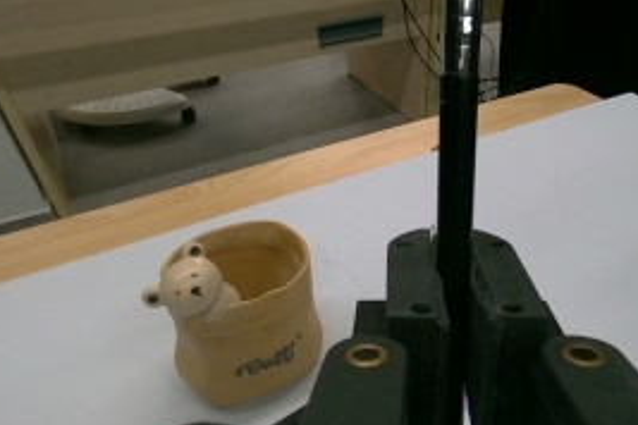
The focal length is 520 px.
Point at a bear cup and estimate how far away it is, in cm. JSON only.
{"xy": [244, 309], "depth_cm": 25.1}
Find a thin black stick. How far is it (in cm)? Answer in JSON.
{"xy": [457, 173], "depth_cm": 9.0}
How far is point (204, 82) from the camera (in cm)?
214.1
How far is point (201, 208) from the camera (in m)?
0.47
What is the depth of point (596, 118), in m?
0.57
